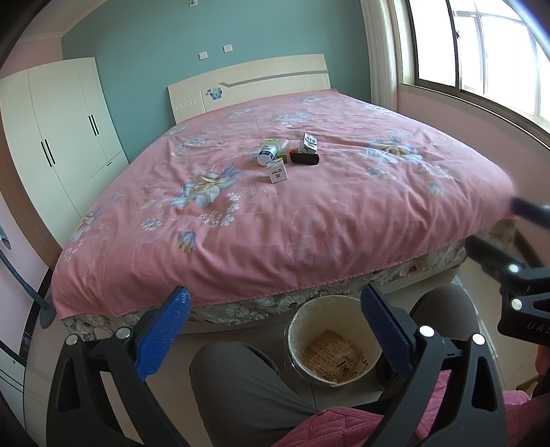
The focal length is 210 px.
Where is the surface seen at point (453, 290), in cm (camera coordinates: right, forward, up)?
(35.8, 30.1, -13.2)

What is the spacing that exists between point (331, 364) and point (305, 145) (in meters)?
0.74

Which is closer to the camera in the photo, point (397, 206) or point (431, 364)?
point (431, 364)

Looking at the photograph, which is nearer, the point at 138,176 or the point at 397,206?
the point at 397,206

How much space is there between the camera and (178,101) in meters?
1.93

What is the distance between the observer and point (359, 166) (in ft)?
1.77

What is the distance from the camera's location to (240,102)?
6.718 ft

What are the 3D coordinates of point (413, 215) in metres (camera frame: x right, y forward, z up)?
(0.312, 0.409, 0.020)

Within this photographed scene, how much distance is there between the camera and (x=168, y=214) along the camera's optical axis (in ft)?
1.70

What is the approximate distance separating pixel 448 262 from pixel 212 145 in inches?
43.57

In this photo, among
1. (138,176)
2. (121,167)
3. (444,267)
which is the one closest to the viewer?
(444,267)

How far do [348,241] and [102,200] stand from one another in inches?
39.97

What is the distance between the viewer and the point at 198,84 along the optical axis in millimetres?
1862

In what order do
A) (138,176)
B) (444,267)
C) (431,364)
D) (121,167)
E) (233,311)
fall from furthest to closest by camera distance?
(121,167) → (138,176) → (444,267) → (233,311) → (431,364)

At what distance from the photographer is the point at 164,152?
1.13m

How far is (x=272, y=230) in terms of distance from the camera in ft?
1.39

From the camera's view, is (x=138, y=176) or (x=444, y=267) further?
(x=138, y=176)

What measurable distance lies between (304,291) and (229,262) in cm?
22.2

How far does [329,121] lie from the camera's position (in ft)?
3.14

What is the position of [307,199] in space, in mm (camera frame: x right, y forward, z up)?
(69, 454, 52)

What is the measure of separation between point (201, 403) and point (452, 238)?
27.09 inches

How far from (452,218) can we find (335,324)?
1.639ft

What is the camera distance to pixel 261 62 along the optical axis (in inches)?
71.49
